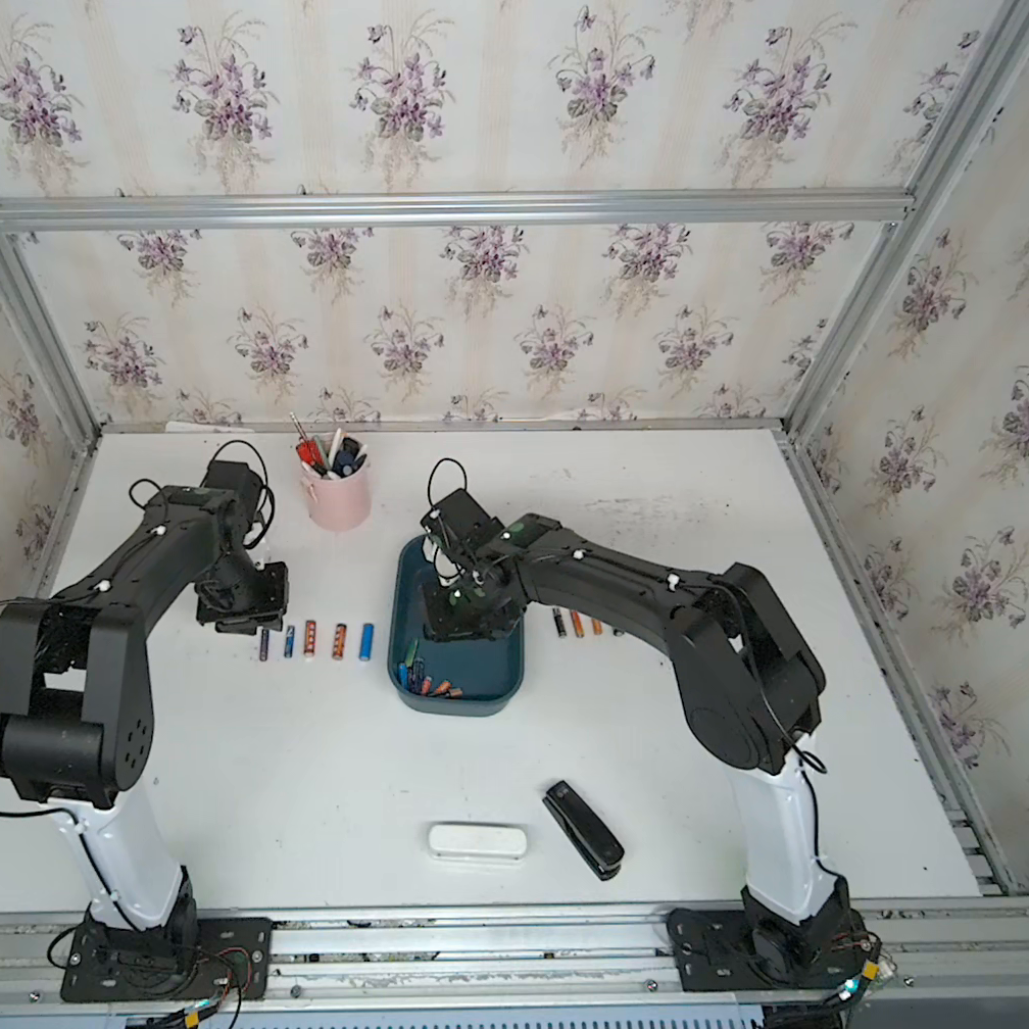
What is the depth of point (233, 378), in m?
1.188
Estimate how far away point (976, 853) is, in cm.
83.9
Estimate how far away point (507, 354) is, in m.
1.177
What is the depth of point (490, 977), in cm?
74.1
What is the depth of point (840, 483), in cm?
118.4
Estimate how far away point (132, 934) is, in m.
0.618
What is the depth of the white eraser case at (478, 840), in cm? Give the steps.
Edges: (428, 840), (528, 840)
Physical size ~ 10.7 cm
Size in the image = 528 - 428 = 100 px
Focal length ~ 750 px
Distance from the camera = focal length * physical size / size in the image = 750 * 10.7 / 100 = 80.2 cm
